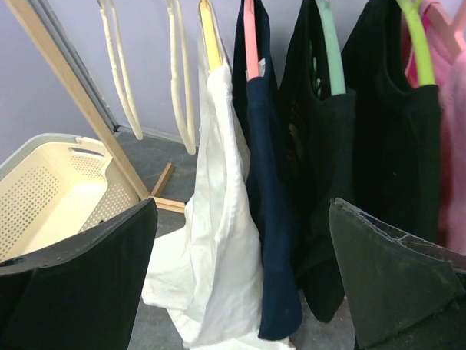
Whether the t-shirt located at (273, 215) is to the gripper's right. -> yep
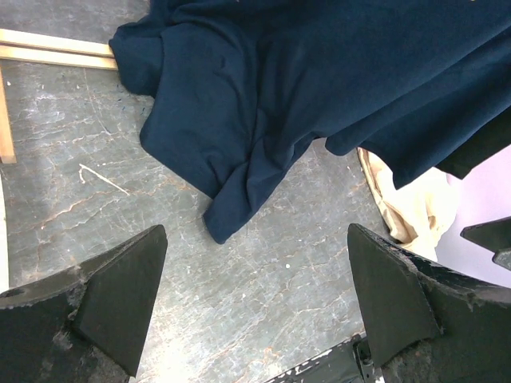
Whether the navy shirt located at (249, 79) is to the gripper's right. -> nope
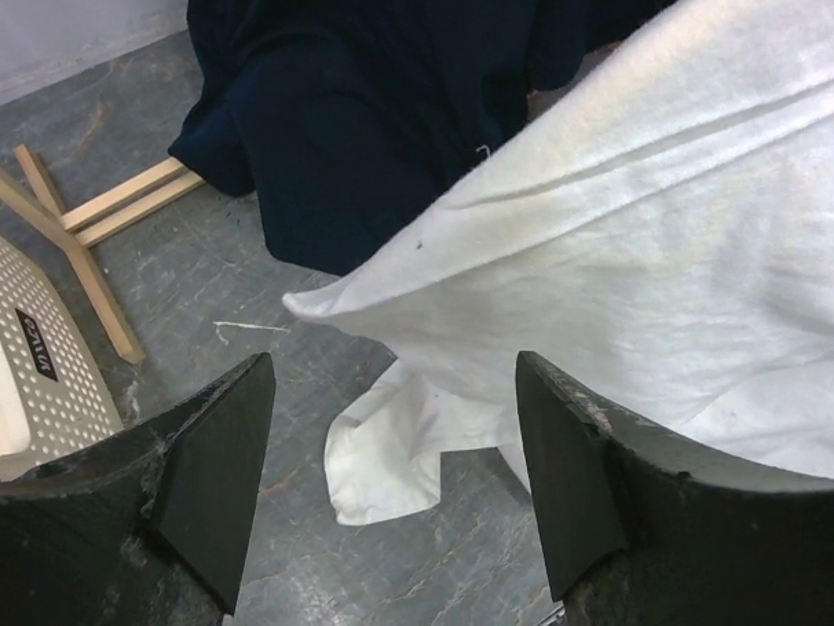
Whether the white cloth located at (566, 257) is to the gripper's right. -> yep
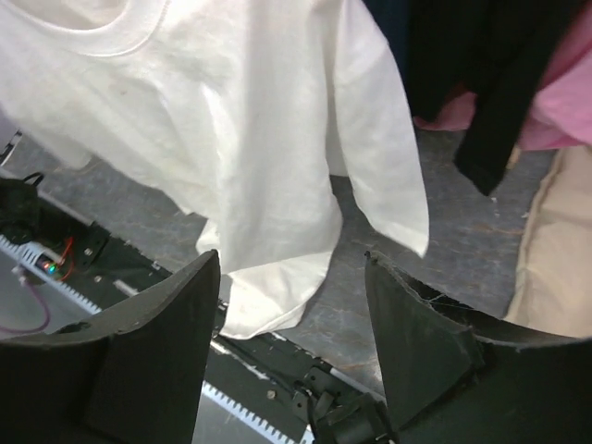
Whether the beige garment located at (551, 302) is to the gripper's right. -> yep
